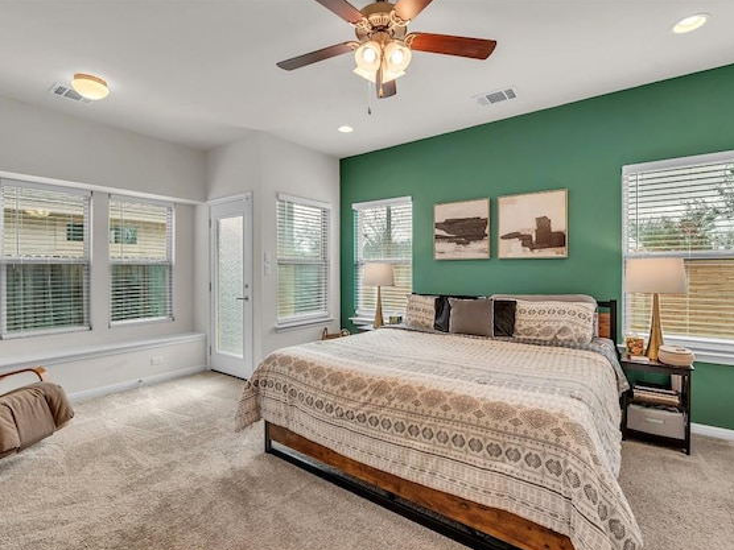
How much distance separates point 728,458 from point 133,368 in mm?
5341

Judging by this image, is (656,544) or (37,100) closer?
(656,544)

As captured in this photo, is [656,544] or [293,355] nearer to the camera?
[656,544]

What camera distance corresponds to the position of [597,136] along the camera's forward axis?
3.46 meters

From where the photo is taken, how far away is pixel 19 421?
2.40 m

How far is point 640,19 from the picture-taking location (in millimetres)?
2388

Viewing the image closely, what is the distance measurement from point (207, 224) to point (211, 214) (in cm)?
15

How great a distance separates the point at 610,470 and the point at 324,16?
2785mm

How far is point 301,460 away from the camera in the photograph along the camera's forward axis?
2.54 m

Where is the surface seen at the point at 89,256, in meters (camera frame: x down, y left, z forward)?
(-0.21, 3.11, 4.12)

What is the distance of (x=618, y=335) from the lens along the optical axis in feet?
11.0

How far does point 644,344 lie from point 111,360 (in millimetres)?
5156

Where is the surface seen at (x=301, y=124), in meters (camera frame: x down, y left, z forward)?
(-1.62, 0.71, 4.02)

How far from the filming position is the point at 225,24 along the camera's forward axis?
2357 mm

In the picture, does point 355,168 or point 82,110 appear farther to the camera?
point 355,168

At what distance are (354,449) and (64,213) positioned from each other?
408 centimetres

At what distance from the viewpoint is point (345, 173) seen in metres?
5.26

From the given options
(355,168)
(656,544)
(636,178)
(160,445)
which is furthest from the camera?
(355,168)

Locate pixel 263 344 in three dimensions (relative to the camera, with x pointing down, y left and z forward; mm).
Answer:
(794, 1182, 4223)

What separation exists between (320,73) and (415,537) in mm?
3163

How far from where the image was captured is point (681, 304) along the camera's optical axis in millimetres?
3169

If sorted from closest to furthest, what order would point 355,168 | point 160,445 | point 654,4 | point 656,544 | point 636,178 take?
1. point 656,544
2. point 654,4
3. point 160,445
4. point 636,178
5. point 355,168

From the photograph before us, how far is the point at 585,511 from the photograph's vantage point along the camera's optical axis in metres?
1.40
